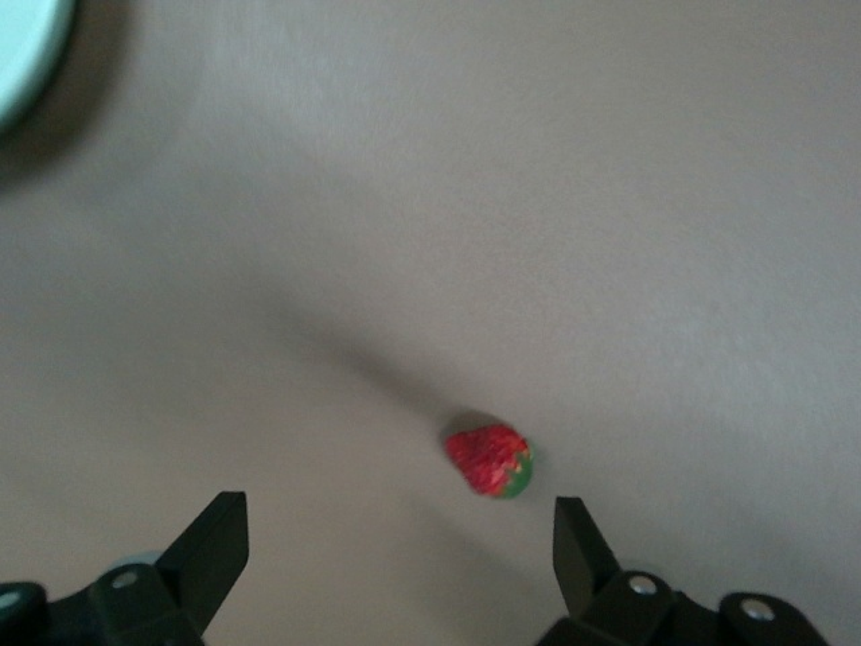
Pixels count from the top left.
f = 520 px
According to the wrist camera, the pale mint plate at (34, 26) sits relative to the claw's center line at 180 millimeters up.
Compared with the jaws, the pale mint plate is off to the left.
Judging by eye, the red strawberry is 226 millimeters from the camera.
The side-to-side move that centers the gripper on the red strawberry is 35 millimeters to the right.
